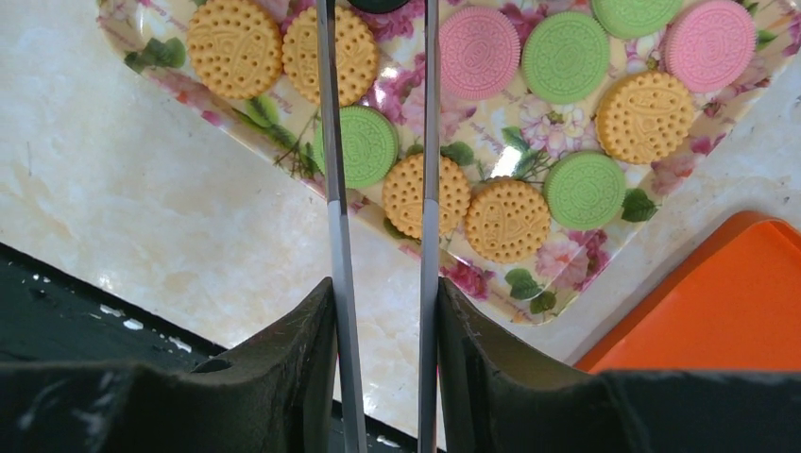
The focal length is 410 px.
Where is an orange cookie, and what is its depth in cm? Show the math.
Position in the image: (231, 35)
Opposite edges: (189, 49), (281, 49)
Span in the image = 281 − 189 = 92 px
True span ≈ 4.7 cm
Depth = focal length × true span ÷ span in the image = 410 × 4.7 ÷ 92 = 20.9 cm
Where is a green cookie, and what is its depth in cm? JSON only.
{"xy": [366, 127], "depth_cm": 21.5}
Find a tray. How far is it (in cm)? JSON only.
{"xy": [510, 132], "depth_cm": 22.4}
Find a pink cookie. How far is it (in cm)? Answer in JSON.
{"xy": [479, 41], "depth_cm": 20.5}
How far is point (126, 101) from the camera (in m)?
0.22
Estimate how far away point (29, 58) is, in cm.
21.8
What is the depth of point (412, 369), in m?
0.27
